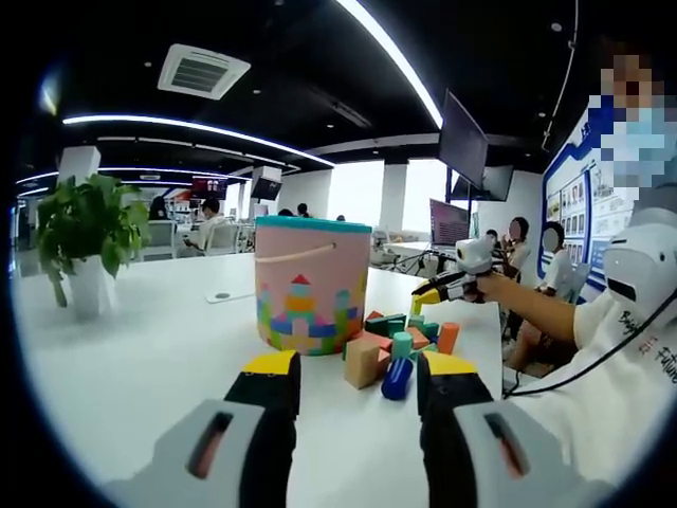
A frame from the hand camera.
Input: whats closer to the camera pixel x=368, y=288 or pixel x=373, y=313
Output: pixel x=373, y=313
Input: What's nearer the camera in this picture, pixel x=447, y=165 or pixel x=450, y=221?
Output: pixel x=447, y=165
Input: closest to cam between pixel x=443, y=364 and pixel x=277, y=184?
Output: pixel x=443, y=364
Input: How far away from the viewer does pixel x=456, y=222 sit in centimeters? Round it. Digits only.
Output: 111
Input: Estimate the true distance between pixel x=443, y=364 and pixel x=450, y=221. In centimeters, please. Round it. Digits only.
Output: 111
